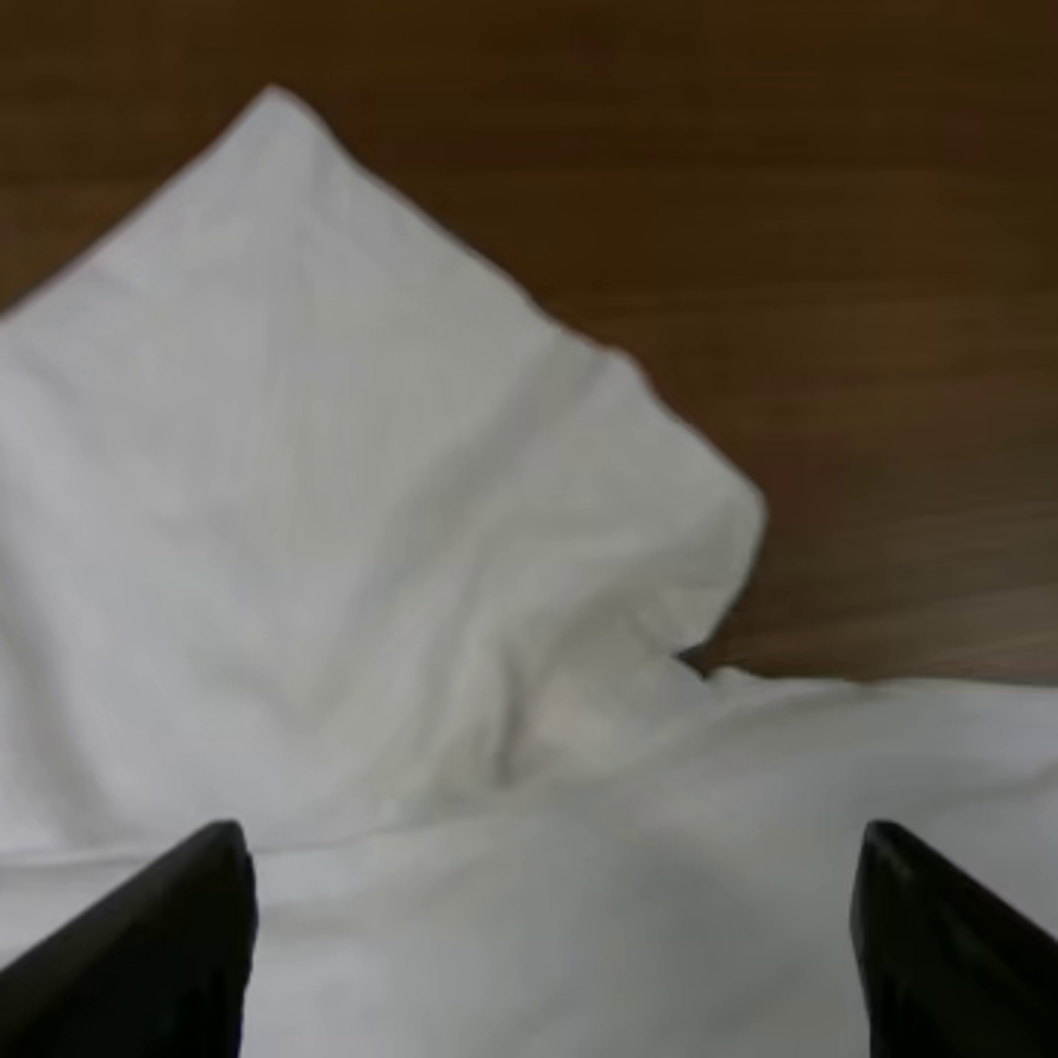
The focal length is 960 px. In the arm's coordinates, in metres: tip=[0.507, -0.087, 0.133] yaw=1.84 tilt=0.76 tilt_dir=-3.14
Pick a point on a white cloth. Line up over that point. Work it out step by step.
White cloth: at (321, 539)
Going straight down, the gripper lands at: (415, 823)
Error right in the picture: about -0.026 m
Error up in the picture: about 0.066 m
Picture right, in the arm's axes = (cos(yaw), sin(yaw)) = (cos(1.84), sin(1.84)) = (-0.266, 0.964)
Picture up, in the arm's axes = (-sin(yaw), cos(yaw)) = (-0.964, -0.266)
Move = error right * picture right + error up * picture up = -0.026 * (-0.266, 0.964) + 0.066 * (-0.964, -0.266) = (-0.057, -0.043) m
Goal = tip + move = (0.507, -0.087) + (-0.057, -0.043) = (0.450, -0.130) m
Length of the move = sqrt((-0.057)^2 + (-0.043)^2) = 0.071 m
Lined up already (within 0.02 m)? 0.071 >= 0.02, so no
